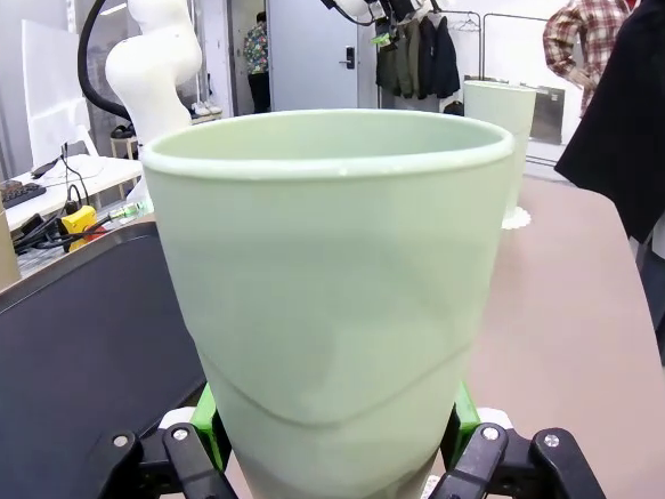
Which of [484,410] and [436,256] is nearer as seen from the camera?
[436,256]

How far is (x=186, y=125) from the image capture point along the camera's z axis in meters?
0.72

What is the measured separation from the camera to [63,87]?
3.226ft

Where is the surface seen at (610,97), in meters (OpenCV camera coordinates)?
(0.864, -0.476, 1.018)

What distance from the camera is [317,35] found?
363.8 cm

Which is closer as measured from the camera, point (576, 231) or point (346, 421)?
point (346, 421)

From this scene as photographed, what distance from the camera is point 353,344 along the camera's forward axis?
0.222ft

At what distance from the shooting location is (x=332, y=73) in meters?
3.75

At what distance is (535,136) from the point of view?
3474 mm

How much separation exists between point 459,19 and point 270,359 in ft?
13.08

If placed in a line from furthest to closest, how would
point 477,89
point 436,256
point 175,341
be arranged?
point 477,89 > point 175,341 > point 436,256

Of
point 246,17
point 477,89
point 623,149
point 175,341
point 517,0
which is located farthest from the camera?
point 246,17

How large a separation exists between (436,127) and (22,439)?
277 millimetres

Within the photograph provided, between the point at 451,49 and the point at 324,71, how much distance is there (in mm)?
1225

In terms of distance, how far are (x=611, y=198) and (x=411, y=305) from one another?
4.612ft

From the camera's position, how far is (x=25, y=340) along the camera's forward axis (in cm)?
27.3

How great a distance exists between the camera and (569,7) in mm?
1359

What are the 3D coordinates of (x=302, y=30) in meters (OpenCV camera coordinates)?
(-0.286, -2.156, 3.676)

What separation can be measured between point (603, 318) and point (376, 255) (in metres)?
0.33

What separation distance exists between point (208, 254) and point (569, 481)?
0.303 feet

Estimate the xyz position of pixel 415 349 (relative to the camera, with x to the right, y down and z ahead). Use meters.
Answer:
(0.015, 0.018, 0.073)

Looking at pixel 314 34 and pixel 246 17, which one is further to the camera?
pixel 246 17

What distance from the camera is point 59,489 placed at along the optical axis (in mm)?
159
